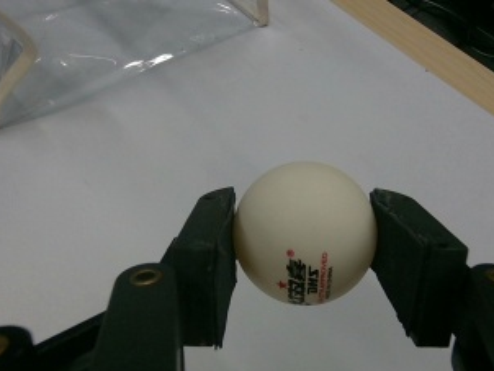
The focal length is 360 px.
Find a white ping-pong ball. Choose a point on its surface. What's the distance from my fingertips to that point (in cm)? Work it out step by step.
Where the fingertips would meet: pixel (302, 216), depth ≈ 11.2 cm
White ping-pong ball: pixel (305, 221), depth ≈ 8.0 cm
Ahead = object depth − fingertip depth = 8.0 − 11.2 = -3.2 cm
Right of the fingertips ≈ -0.2 cm
Down from the fingertips ≈ -0.1 cm
Distance = √(ahead² + right² + down²) = √((-3.2)² + (-0.2)² + (-0.1)²) = 3.2 cm
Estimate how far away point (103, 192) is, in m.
0.220
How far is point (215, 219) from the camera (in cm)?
8.3
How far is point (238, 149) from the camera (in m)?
0.251
